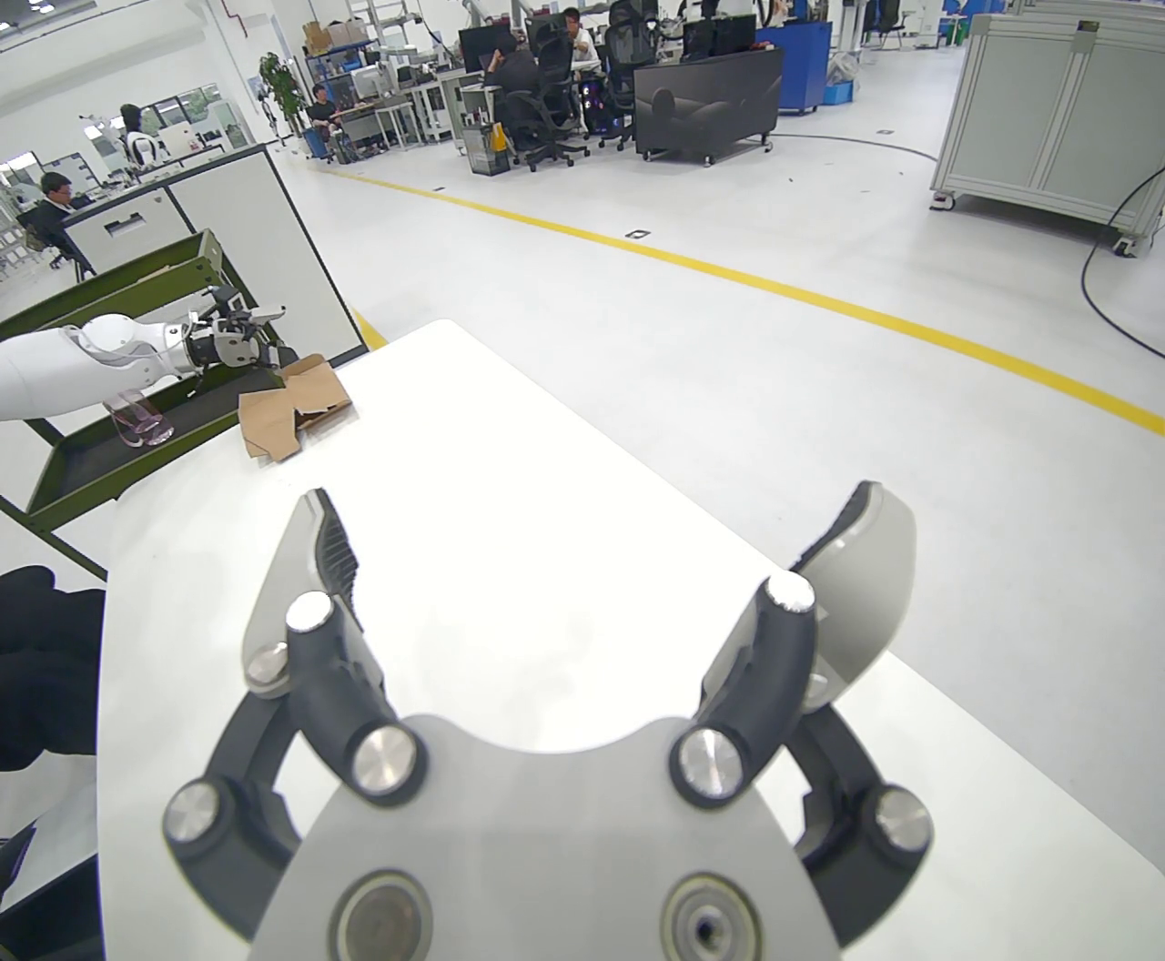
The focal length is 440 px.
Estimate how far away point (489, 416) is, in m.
0.59
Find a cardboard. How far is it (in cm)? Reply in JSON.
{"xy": [313, 391], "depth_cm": 65.4}
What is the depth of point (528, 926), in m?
0.05
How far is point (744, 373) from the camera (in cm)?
152.4
